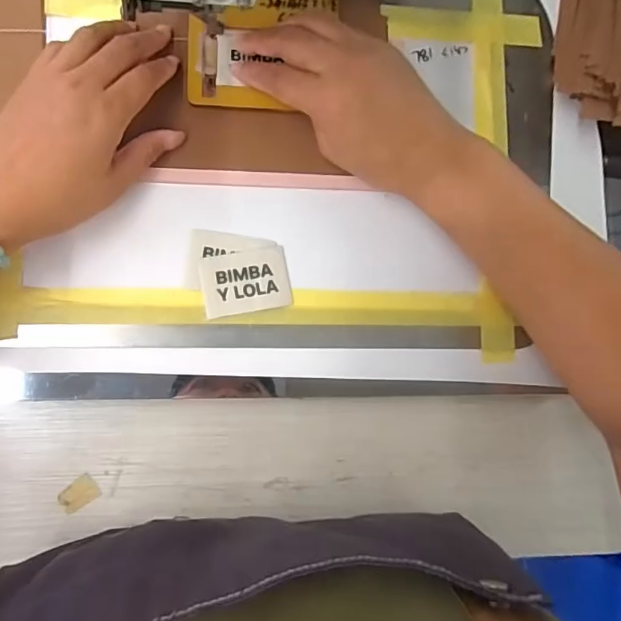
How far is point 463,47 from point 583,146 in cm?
11.6

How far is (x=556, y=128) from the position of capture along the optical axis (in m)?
0.378

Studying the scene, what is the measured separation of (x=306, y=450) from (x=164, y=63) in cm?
27.8

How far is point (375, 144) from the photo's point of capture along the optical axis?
29.4 cm

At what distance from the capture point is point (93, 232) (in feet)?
0.972

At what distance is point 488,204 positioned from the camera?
0.986ft

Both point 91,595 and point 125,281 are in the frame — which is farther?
point 125,281

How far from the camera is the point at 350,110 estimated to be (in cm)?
28.3

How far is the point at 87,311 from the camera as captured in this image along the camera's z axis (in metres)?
0.298

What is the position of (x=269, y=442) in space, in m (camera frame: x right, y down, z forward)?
(-0.030, 0.091, 0.341)

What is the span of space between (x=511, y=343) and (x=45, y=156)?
0.323 meters

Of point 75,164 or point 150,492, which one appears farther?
point 150,492

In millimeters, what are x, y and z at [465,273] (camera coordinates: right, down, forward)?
(108, -28, 358)

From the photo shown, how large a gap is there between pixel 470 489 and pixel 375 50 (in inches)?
11.87

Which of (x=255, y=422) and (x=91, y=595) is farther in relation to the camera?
(x=255, y=422)

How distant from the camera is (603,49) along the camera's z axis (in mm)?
344

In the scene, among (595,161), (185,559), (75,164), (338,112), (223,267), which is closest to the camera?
(185,559)

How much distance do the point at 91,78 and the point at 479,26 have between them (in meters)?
0.288

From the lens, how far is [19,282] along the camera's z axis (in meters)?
0.286

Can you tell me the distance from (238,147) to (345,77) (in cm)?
8.5

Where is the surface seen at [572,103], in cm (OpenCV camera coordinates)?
(18.9, -15.3, 37.3)

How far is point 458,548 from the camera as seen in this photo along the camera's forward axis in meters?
0.253

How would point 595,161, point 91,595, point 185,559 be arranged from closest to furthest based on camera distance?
point 91,595 → point 185,559 → point 595,161
